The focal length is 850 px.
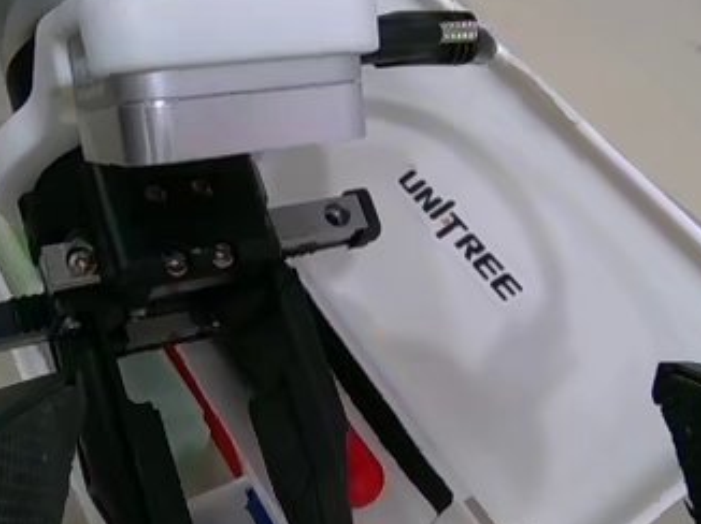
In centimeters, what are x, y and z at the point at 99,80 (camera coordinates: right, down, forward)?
(-3.7, -2.6, 12.3)

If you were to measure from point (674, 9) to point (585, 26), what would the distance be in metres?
0.076

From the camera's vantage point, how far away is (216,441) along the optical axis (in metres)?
0.223

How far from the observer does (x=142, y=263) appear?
6.46 inches

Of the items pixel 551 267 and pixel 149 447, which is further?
pixel 551 267

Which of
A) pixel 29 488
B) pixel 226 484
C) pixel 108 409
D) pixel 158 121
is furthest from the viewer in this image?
pixel 226 484

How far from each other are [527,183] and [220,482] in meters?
0.126

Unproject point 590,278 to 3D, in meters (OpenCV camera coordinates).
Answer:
(0.067, 0.005, 0.244)

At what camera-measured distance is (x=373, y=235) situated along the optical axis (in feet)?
0.675

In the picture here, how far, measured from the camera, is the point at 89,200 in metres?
0.166

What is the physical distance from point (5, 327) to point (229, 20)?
0.092m

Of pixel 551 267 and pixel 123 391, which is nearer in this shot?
pixel 123 391

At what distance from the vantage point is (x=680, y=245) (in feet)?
0.764

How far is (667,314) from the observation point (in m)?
0.232

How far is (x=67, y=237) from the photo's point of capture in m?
0.173

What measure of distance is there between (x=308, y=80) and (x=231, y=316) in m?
0.076

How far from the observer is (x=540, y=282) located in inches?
9.85

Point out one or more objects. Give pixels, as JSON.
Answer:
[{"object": "red marker", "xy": [360, 464]}]
